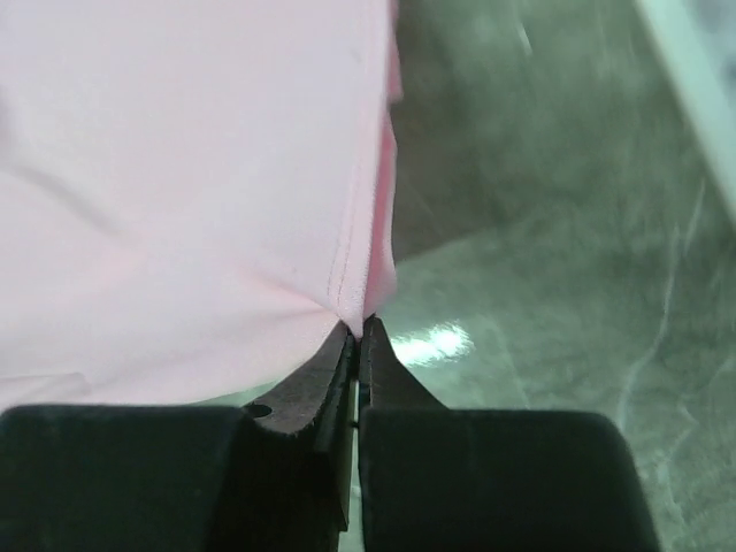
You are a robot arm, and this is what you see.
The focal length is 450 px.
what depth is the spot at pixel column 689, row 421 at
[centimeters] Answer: 21.1 centimeters
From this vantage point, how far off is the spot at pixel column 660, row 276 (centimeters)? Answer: 20.4 centimeters
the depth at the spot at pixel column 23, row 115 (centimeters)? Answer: 29.7 centimeters
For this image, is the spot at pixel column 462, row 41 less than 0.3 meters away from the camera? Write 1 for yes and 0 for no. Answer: 1
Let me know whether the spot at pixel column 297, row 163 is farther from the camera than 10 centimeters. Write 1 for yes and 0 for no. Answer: 1
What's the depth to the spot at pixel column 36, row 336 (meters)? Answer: 0.328 meters
